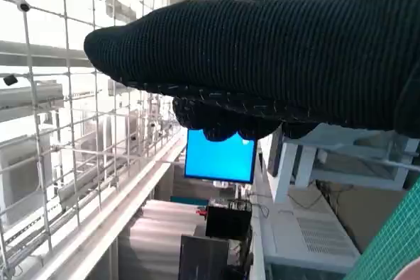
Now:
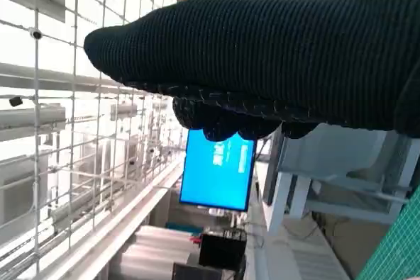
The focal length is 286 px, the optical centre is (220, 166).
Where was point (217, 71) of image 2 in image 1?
on the gripper
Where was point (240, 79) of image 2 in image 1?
on the gripper
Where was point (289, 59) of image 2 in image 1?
on the gripper
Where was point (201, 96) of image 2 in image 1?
on the gripper
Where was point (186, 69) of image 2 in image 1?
on the gripper
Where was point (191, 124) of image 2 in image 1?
on the gripper
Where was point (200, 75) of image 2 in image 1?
on the gripper
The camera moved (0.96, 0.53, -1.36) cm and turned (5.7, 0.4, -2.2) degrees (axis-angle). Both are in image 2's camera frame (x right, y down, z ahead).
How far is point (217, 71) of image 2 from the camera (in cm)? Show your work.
In image 1: it moves with the camera, so can't triangulate
Depth by eye ≈ 6.6 cm
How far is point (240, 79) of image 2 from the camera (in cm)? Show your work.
In image 1: it moves with the camera, so can't triangulate
Depth by eye ≈ 6.5 cm
